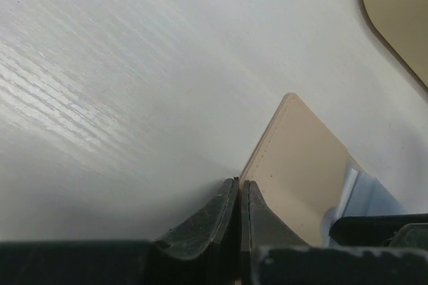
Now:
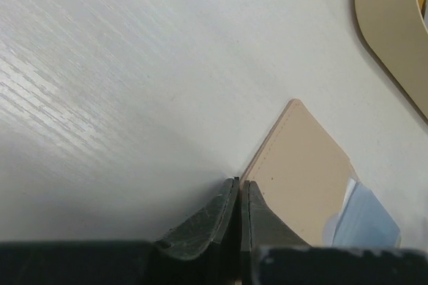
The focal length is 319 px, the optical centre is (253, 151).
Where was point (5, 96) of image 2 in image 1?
[37, 96]
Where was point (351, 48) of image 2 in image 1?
[359, 33]
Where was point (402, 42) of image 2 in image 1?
[410, 24]
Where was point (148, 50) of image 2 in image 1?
[163, 45]
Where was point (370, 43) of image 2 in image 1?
[378, 27]
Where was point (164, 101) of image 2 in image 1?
[181, 94]
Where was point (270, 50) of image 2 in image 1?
[279, 39]
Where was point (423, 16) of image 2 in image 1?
out of view
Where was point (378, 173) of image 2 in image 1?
[391, 156]
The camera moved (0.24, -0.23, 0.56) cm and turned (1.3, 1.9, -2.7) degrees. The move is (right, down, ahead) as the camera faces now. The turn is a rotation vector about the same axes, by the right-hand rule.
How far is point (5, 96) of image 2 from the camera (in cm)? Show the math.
Same point in image 1: (37, 96)
Lens distortion: small
Corrected for the turn = (37, 96) rotated by (-1.3, -1.9, 2.7) degrees = (25, 92)
Disparity in x = 25 - 5 = 20 px
Pixels from centre = 25 - 253 = -228 px
Depth = (focal length * move right - pixels from centre * move ahead) / disparity = (319 * 0.24 - (-228) * 0.56) / 20 = (76.56 - (-127.68)) / 20 = 204.24 / 20 = 10.2 cm
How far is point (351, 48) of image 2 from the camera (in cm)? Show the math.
Same point in image 1: (359, 33)
Lens distortion: small
Corrected for the turn = (359, 33) rotated by (-1.3, -1.9, 2.7) degrees = (352, 47)
Disparity in x = 352 - 351 = 1 px, too small to triangulate
Depth: about 21.2 cm
